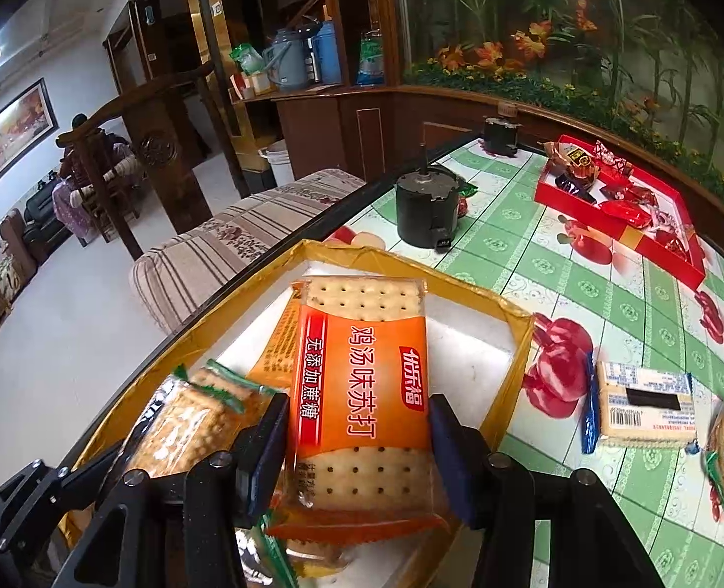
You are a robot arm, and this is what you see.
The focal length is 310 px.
Question: Which one is more in the foreground, the orange cracker pack located at x=362, y=375 or the striped cushioned chair located at x=222, y=255? Use a full sentence.
Answer: Checking the orange cracker pack located at x=362, y=375 against the striped cushioned chair located at x=222, y=255, the one with less depth is the orange cracker pack.

Question: Which one is more in the foreground, the surface at x=350, y=92 or the tray located at x=517, y=335? Use a full sentence.
Answer: Checking the surface at x=350, y=92 against the tray located at x=517, y=335, the one with less depth is the tray located at x=517, y=335.

Question: Which one is more in the foreground, the surface at x=219, y=119 or the surface at x=299, y=413? Use a full sentence.
Answer: Checking the surface at x=219, y=119 against the surface at x=299, y=413, the one with less depth is the surface at x=299, y=413.

Question: Which one is more in the foreground, the surface at x=415, y=115 or the surface at x=554, y=334? Use a full sentence.
Answer: Checking the surface at x=415, y=115 against the surface at x=554, y=334, the one with less depth is the surface at x=554, y=334.

Question: Which one is more in the foreground, the surface at x=543, y=257 or the surface at x=281, y=436? Use a full sentence.
Answer: Checking the surface at x=543, y=257 against the surface at x=281, y=436, the one with less depth is the surface at x=281, y=436.

Question: How far do you reckon the striped cushioned chair located at x=222, y=255 is from the orange cracker pack located at x=362, y=375? Use a full sentence.
Answer: Between the striped cushioned chair located at x=222, y=255 and the orange cracker pack located at x=362, y=375, the distance is 57.0 cm.

Question: How far off is the tray located at x=517, y=335 from the surface at x=554, y=334? Use a full sentence.
Answer: As the crow flies, the surface at x=554, y=334 to the tray located at x=517, y=335 is 6.5 cm.

Question: How far off is the surface at x=281, y=436 from the surface at x=543, y=257? Use a full sentence.
Answer: The 3D distance between the surface at x=543, y=257 and the surface at x=281, y=436 comes to 27.3 cm.

